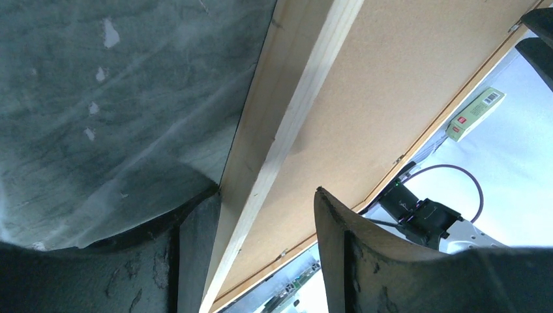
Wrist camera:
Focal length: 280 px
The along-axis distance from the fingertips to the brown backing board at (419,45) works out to 7.9 centimetres.
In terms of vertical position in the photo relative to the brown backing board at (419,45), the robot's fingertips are further down.
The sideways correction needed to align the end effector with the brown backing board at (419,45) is 9.2 centimetres right.
